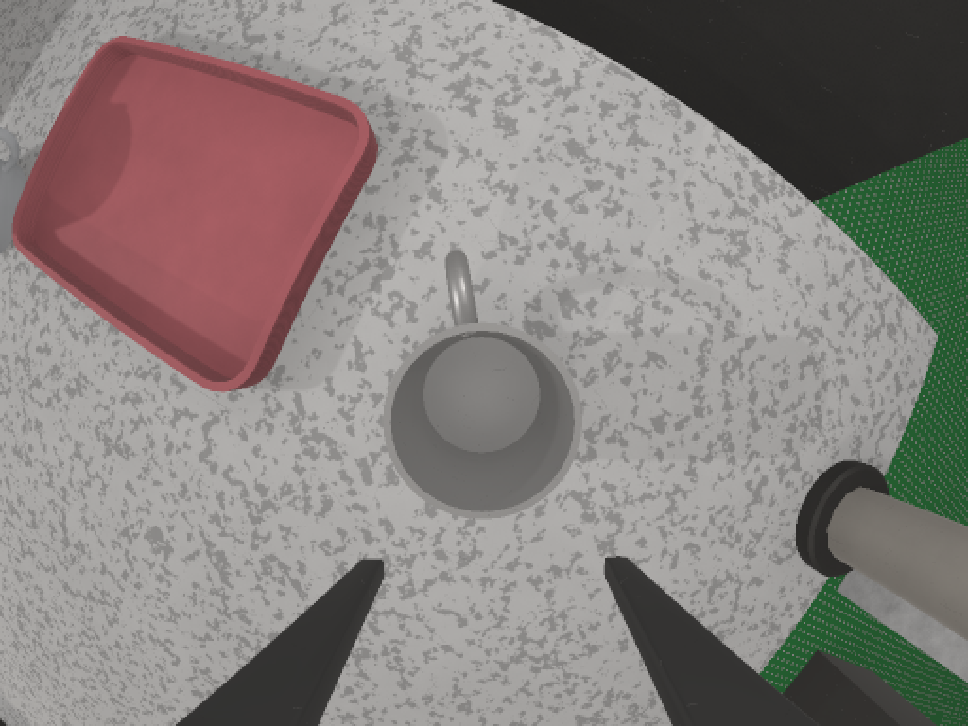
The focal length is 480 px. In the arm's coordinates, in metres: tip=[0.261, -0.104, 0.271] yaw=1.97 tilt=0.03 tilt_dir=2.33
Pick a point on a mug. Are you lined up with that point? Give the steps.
Mug: at (481, 413)
Going straight down, the gripper lands at: (485, 432)
Gap right in the picture ≈ -0.002 m
Gap up in the picture ≈ 0.012 m
Picture right, in the arm's axes = (cos(yaw), sin(yaw)) = (cos(1.97), sin(1.97)) = (-0.389, 0.921)
Picture up, in the arm's axes = (-sin(yaw), cos(yaw)) = (-0.921, -0.389)
Move = gap right * picture right + gap up * picture up = -0.002 * (-0.389, 0.921) + 0.012 * (-0.921, -0.389) = (-0.010, -0.007) m
Goal = tip + move = (0.261, -0.104) + (-0.010, -0.007) = (0.251, -0.111) m
Distance to move = sqrt((-0.010)^2 + (-0.007)^2) = 0.012 m
Lined up (within 0.02 m)? 0.012 < 0.02, so yes
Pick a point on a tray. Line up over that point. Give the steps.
Tray: at (193, 203)
Going straight down, the gripper lands at: (485, 432)
Gap right in the picture ≈ -0.196 m
Gap up in the picture ≈ 0.152 m
Picture right, in the arm's axes = (cos(yaw), sin(yaw)) = (cos(1.97), sin(1.97)) = (-0.389, 0.921)
Picture up, in the arm's axes = (-sin(yaw), cos(yaw)) = (-0.921, -0.389)
Move = gap right * picture right + gap up * picture up = -0.196 * (-0.389, 0.921) + 0.152 * (-0.921, -0.389) = (-0.064, -0.240) m
Goal = tip + move = (0.261, -0.104) + (-0.064, -0.240) = (0.197, -0.344) m
Distance to move = sqrt((-0.064)^2 + (-0.240)^2) = 0.248 m
Lined up before moving (within 0.02 m)? 0.248 >= 0.02, so no
